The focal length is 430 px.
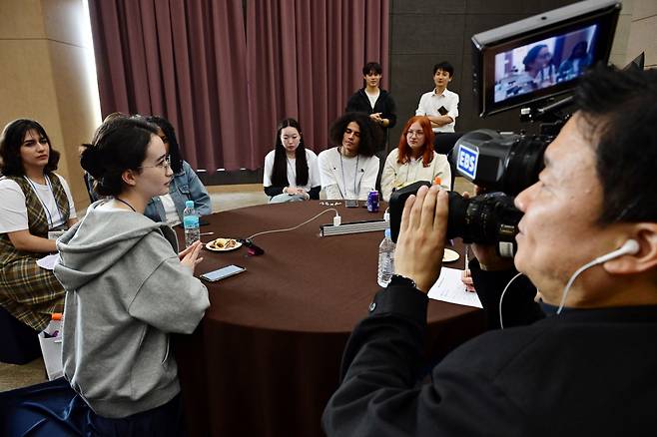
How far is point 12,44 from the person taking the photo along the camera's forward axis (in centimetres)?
394

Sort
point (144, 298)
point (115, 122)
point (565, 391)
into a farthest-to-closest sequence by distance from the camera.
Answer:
1. point (115, 122)
2. point (144, 298)
3. point (565, 391)

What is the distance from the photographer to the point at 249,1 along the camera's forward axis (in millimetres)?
4754

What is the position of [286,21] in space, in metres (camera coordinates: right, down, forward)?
(-0.48, -2.21, 4.84)

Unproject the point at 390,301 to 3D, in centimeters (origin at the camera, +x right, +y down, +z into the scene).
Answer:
(10, 13, 67)

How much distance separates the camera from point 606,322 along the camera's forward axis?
0.48 m

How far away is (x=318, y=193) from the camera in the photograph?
3.39 metres

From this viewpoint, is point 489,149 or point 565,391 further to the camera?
point 489,149

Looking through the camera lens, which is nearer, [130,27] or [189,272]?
[189,272]

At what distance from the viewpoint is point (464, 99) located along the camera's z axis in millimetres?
5559

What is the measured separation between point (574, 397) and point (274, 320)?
2.86 ft

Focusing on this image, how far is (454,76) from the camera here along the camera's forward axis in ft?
17.7

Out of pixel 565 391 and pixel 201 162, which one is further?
pixel 201 162

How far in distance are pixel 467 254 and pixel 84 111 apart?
4.54m

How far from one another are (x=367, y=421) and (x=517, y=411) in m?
0.19

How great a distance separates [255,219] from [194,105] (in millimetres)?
3376

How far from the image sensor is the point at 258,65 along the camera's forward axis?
198 inches

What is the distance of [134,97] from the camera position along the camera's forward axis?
4875 millimetres

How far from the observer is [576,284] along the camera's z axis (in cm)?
52

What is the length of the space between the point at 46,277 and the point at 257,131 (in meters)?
3.53

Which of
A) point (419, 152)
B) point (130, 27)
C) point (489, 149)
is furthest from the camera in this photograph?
point (130, 27)

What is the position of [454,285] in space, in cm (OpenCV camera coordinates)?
(41, 22, 141)

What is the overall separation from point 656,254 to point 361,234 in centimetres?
149
